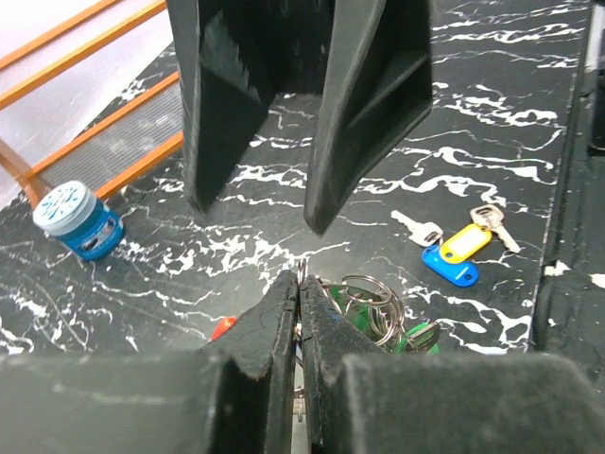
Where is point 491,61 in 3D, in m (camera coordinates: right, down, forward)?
(0.226, -0.197, 0.486)

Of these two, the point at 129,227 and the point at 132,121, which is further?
the point at 132,121

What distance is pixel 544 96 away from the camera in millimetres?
425

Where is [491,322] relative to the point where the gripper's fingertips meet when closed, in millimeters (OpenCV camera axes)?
(140, 51, 149)

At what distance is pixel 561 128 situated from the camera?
392 mm

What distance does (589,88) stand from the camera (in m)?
0.412

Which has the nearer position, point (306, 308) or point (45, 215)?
point (306, 308)

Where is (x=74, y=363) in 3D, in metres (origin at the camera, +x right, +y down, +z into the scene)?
(-0.018, 0.011, 0.033)

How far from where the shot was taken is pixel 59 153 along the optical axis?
2.021 ft

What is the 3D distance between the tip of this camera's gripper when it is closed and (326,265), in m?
0.225

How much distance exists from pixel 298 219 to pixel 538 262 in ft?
0.713

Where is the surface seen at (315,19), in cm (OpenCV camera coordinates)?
(0.5, -8.5, 16.7)

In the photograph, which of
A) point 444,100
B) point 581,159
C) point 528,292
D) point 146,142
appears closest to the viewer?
point 528,292

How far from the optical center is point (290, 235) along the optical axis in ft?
1.340

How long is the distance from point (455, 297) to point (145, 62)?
28.76 inches

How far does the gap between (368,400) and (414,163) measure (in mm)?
412

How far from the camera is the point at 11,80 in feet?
1.638

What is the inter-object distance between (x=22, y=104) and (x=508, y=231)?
0.681 meters

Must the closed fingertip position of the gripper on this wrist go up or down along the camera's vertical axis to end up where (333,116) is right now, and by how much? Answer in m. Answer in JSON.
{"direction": "up", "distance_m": 0.054}

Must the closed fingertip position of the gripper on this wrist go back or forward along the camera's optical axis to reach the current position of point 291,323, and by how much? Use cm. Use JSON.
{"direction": "back", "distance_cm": 4.7}

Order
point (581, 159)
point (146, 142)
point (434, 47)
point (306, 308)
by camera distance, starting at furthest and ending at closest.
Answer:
point (146, 142) → point (434, 47) → point (581, 159) → point (306, 308)

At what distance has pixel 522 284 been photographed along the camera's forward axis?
308mm

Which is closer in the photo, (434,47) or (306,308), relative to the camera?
(306,308)

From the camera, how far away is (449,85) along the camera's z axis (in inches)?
18.98

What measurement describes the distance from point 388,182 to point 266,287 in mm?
162

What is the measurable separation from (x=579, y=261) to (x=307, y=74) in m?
0.261

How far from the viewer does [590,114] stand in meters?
0.391
